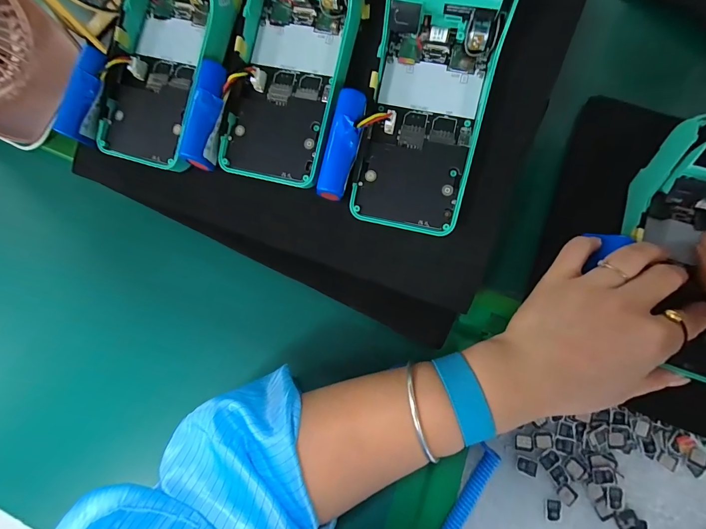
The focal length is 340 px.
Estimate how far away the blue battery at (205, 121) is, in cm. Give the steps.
Opposite edges: (215, 60), (196, 166)
Real size ~ 7.5 cm
Size in pixels = sqrt((215 - 196)**2 + (166 - 60)**2) = 108 px
Distance = focal length * real size / size in pixels = 340 * 7.5 / 108 = 23.6 cm
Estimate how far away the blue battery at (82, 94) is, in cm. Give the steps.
Opposite edges: (102, 52), (71, 138)
Real size ~ 6.7 cm
Size in pixels = sqrt((102 - 71)**2 + (138 - 52)**2) = 91 px
Distance = focal length * real size / size in pixels = 340 * 6.7 / 91 = 25.0 cm
